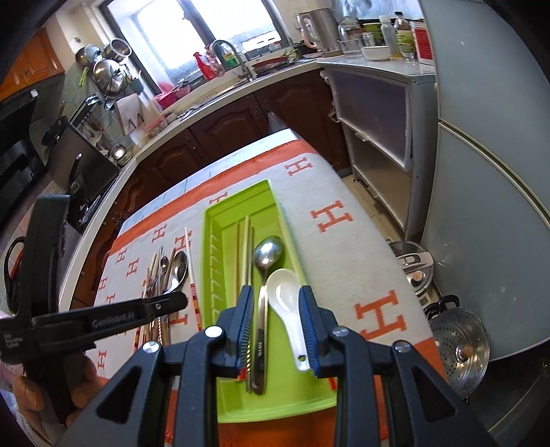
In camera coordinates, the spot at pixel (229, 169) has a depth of 487 millimeters.
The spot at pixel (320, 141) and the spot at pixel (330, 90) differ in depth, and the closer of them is the spot at pixel (330, 90).
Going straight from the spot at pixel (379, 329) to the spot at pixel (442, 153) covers 500 millimeters.
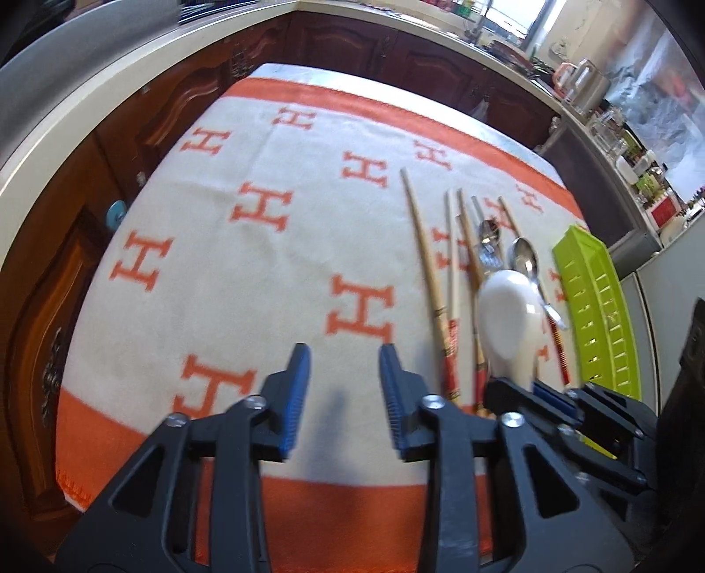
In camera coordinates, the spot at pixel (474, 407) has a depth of 170 millimeters.
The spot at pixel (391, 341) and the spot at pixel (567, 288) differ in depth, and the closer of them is the spot at pixel (391, 341).
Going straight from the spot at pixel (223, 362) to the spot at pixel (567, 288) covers 370 millimeters.
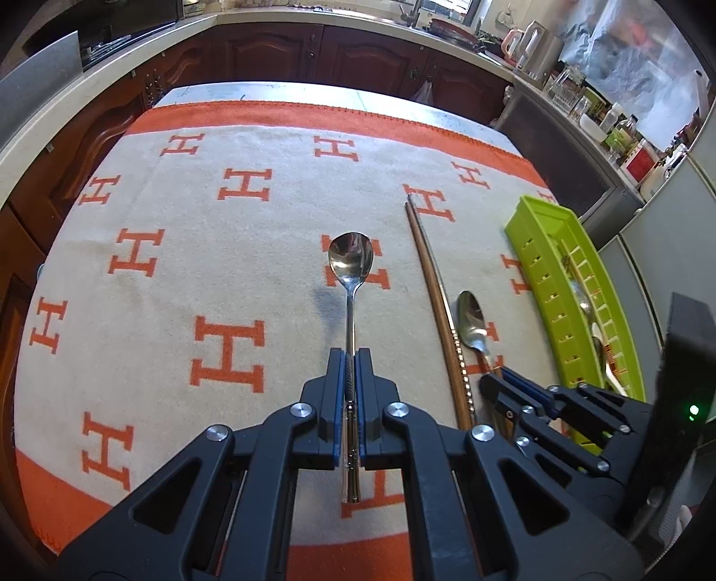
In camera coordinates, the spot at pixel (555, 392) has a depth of 135 millimeters.
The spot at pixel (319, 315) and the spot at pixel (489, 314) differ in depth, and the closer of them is the spot at pixel (319, 315).
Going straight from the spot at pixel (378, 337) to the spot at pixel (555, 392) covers 131 millimeters.
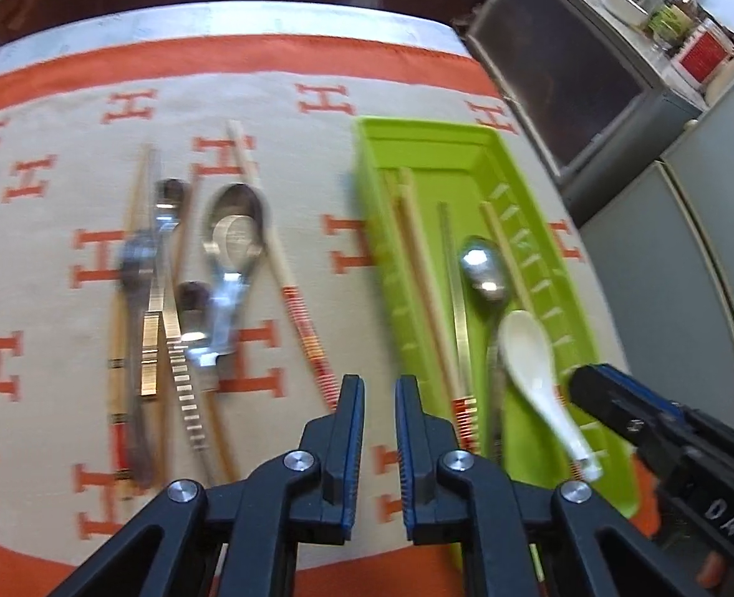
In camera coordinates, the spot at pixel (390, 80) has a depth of 338 millimeters.
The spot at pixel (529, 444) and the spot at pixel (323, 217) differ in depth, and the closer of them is the spot at pixel (529, 444).
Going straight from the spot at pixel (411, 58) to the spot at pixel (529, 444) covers 394 millimeters.
